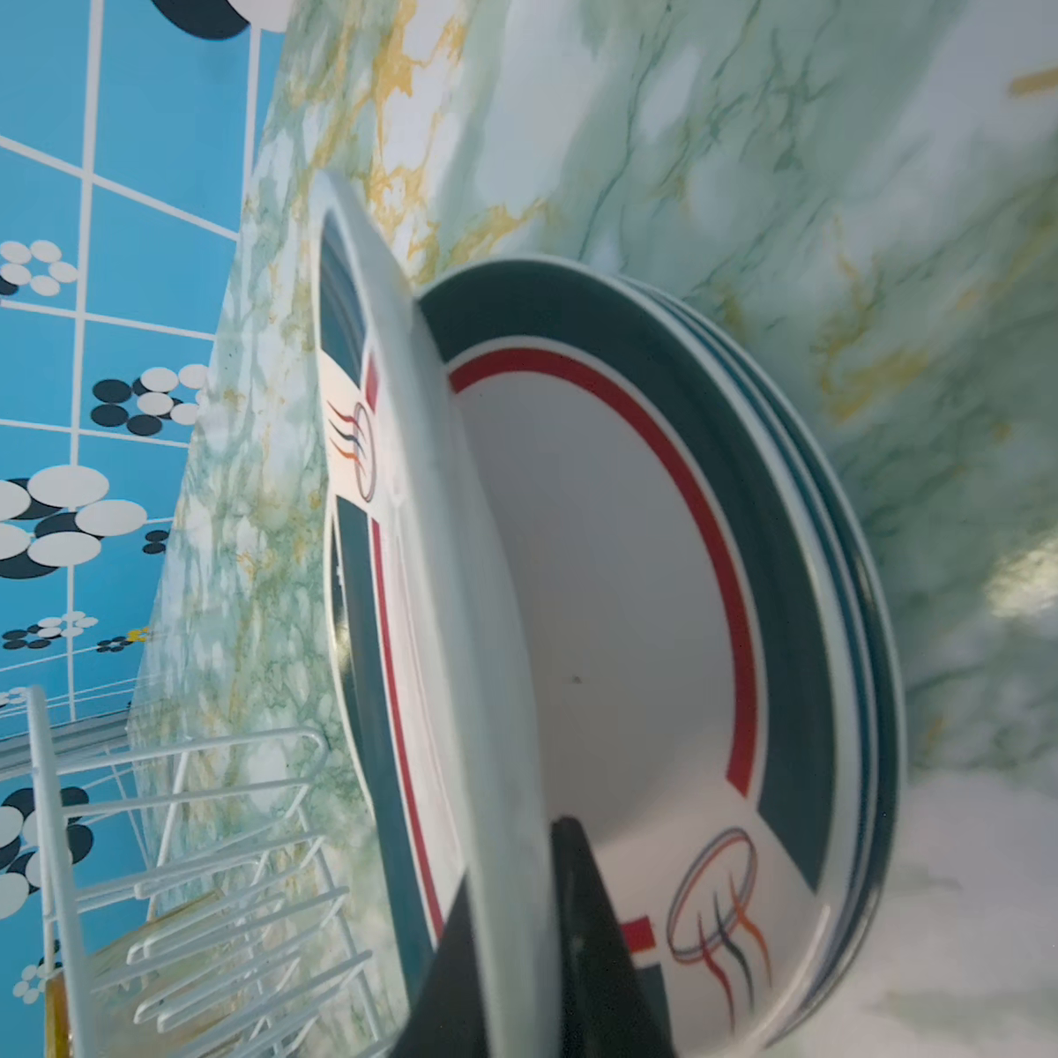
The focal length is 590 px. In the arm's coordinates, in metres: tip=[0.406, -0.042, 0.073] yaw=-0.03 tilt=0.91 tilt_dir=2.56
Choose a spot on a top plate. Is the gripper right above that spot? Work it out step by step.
Top plate: pixel (355, 641)
Where the gripper would land: (719, 738)
Error right in the picture ≈ -0.104 m
Error up in the picture ≈ 0.008 m
Picture right, in the arm's axes = (cos(yaw), sin(yaw)) = (cos(-0.03), sin(-0.03)) = (1.000, -0.030)
Picture up, in the arm's axes = (-sin(yaw), cos(yaw)) = (0.030, 1.000)
Move = error right · picture right + error up · picture up = -0.104 · (1.000, -0.030) + 0.008 · (0.030, 1.000) = (-0.104, 0.011) m
Target = tip + move = (0.406, -0.042) + (-0.104, 0.011) = (0.302, -0.031) m
Distance to move = √((-0.104)² + 0.011²) = 0.105 m
Lined up (within 0.02 m)? 0.105 ≥ 0.02, so no
